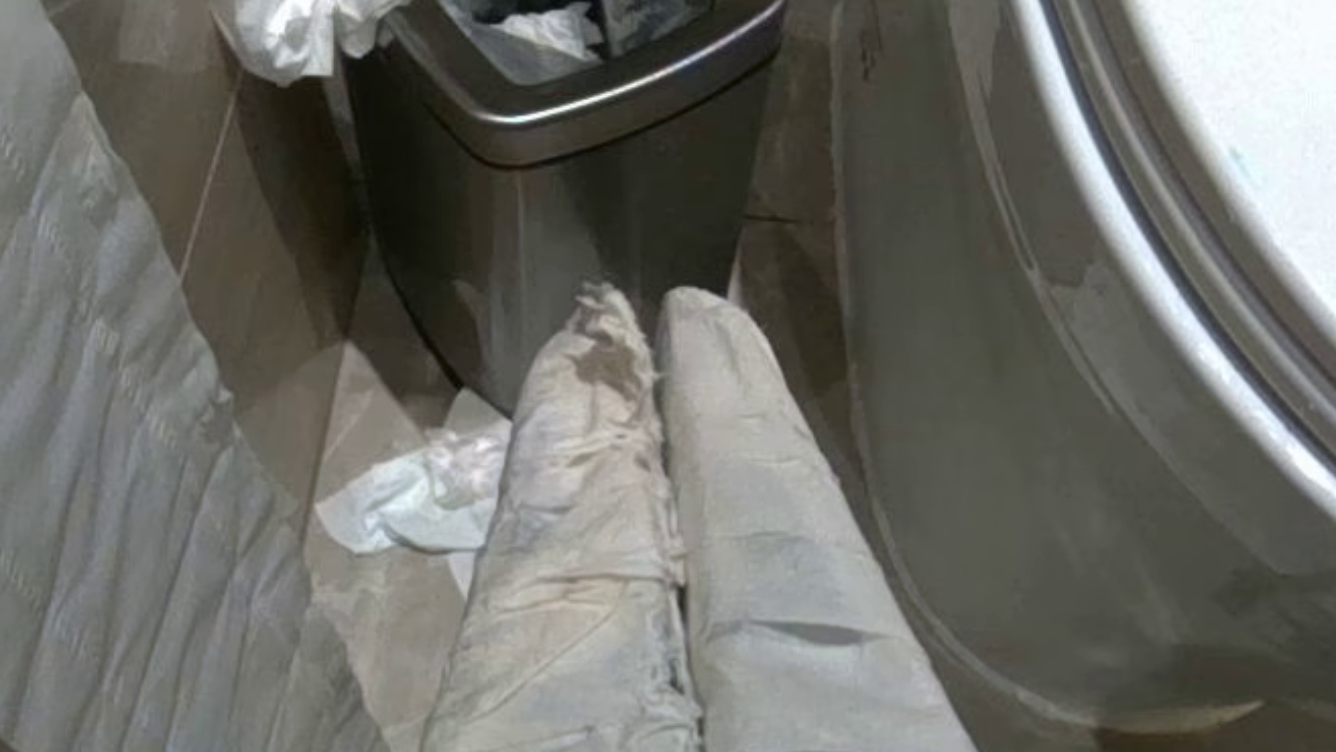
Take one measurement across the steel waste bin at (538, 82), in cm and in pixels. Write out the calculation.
Real size ≈ 21.8 cm
Edges: (353, 114), (782, 40)
Size in the image = sqrt((782 - 353)^2 + (114 - 40)^2) = 435 px
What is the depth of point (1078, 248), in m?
0.405
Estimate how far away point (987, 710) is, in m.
0.725
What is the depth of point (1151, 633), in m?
0.534
